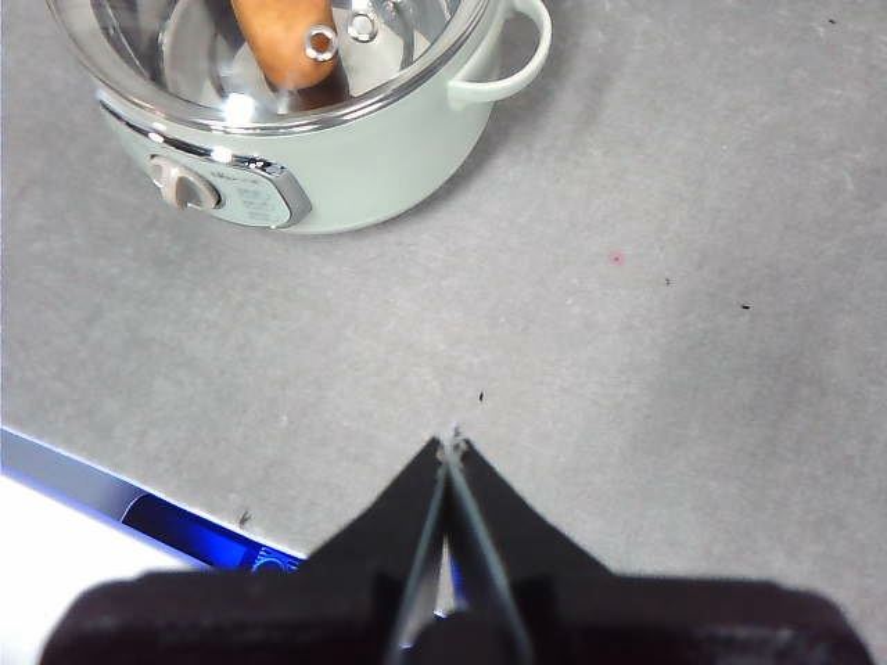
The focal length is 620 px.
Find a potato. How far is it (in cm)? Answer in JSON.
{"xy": [279, 39], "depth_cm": 36.0}
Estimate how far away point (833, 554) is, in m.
0.378
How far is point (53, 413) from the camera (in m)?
0.395
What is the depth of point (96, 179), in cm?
43.7
